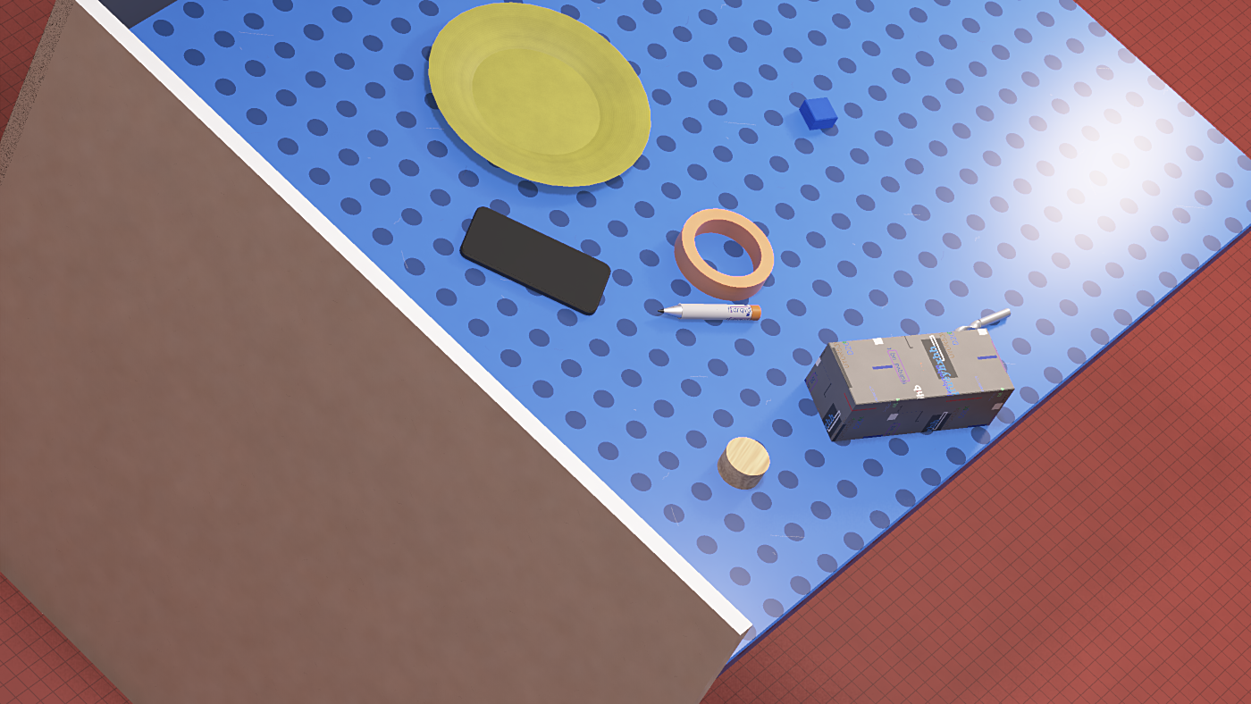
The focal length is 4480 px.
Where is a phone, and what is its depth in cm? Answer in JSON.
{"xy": [535, 261], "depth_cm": 462.9}
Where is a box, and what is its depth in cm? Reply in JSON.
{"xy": [909, 384], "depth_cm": 462.8}
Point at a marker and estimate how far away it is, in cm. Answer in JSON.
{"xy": [714, 312], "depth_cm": 466.6}
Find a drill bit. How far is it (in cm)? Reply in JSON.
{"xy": [986, 320], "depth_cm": 480.6}
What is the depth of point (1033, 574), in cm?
555.9
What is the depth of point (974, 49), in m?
5.069
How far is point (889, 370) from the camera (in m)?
4.630
